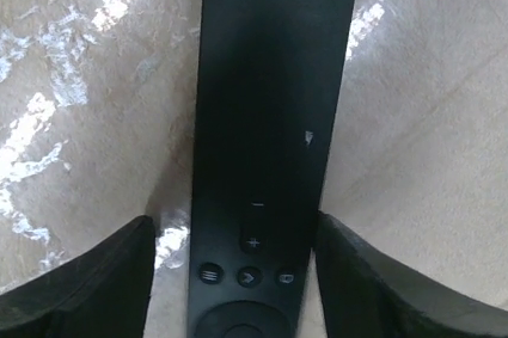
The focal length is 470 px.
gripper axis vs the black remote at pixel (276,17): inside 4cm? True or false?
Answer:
false
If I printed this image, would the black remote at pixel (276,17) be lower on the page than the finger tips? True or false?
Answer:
false
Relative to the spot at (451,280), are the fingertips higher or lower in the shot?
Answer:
higher
